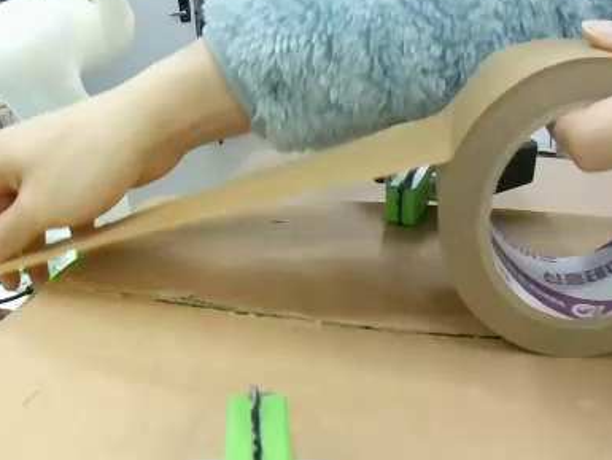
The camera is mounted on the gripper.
**Estimate the true distance between the tape roll near (x=479, y=193) and the point at (x=237, y=280). A rough figure will do. Say it as you would aloud.**
One hundred twenty millimetres

**How far from the point at (x=213, y=304) is the point at (x=536, y=368)? A rough figure will do. Say it as you would aloud.**
One hundred thirty-two millimetres

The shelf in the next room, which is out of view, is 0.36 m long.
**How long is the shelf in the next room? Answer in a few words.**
0.36 m

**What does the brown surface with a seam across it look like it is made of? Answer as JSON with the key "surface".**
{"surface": "cardboard"}

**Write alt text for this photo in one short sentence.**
A person in a fuzzy blue sleeve stretches brown tape from a roll over a cardboard surface.

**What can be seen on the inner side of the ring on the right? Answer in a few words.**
white and purple printing

